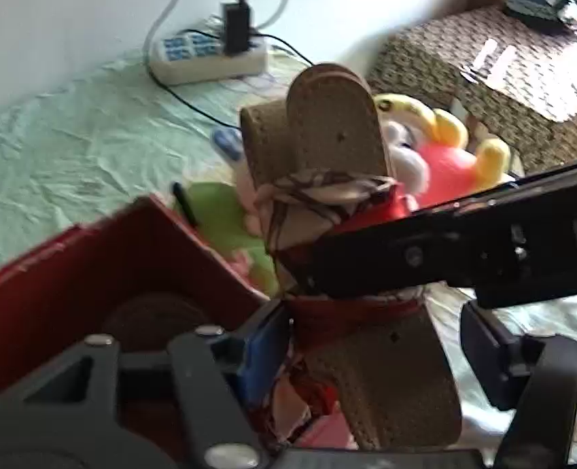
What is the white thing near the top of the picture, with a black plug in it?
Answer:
A power strip
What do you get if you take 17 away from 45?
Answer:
28
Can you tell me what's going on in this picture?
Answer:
A robotic gripper is holding what looks like a pair of brown-soled slippers over a pale green patterned cloth, with a red box, colorful plush toys and a power strip nearby.
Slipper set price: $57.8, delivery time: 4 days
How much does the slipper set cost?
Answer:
The slipper set costs $57.8.
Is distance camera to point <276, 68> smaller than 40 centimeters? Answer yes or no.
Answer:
no
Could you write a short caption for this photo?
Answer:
A black gripper holds a brown and red slipper beside an open red box.
